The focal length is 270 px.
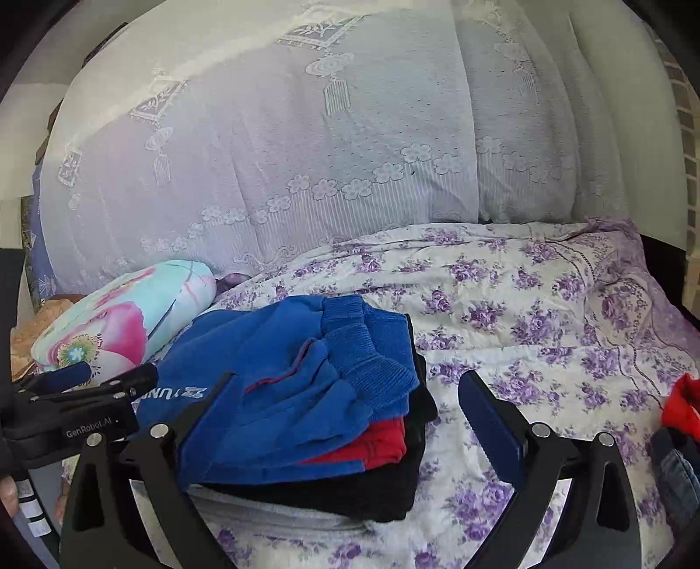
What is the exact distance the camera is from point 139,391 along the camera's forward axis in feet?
0.383

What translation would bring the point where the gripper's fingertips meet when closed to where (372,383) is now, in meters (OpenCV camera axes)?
(0.011, 0.014, 0.026)

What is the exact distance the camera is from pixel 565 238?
387 millimetres

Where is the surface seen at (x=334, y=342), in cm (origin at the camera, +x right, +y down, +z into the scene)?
(-1.2, 3.1, 18.6)

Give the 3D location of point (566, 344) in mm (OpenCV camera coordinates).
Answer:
(312, 67, 295)

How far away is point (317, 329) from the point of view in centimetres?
19.9

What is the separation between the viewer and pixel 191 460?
61mm

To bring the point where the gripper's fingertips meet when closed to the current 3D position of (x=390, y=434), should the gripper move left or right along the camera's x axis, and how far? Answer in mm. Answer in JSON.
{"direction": "right", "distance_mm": 23}

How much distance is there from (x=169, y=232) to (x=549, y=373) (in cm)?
80.6

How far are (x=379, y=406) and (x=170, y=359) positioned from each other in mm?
191

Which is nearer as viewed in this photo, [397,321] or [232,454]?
[232,454]

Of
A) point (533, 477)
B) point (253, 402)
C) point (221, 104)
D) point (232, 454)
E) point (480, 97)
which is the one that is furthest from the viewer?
point (221, 104)

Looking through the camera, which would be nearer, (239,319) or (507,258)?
(239,319)

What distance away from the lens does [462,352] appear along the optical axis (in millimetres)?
335

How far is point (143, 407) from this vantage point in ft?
0.513

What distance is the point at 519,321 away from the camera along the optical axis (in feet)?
1.087

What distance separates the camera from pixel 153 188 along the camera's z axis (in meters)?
0.495

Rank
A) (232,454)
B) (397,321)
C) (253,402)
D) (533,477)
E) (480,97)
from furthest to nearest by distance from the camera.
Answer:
(480,97) > (397,321) > (253,402) > (232,454) > (533,477)

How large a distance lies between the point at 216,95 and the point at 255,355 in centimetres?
59.9

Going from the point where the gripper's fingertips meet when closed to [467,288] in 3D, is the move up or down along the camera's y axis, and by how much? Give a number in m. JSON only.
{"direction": "up", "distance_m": 0.051}

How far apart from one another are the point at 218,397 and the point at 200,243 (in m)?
0.577

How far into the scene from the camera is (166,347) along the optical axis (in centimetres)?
42.5

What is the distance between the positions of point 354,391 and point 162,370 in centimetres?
17.6

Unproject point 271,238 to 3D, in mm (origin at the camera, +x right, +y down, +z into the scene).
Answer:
(-169, -125, 539)

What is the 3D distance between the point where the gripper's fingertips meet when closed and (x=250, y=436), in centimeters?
7.8

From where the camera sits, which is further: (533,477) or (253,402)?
(253,402)

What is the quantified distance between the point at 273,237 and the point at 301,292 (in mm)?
168
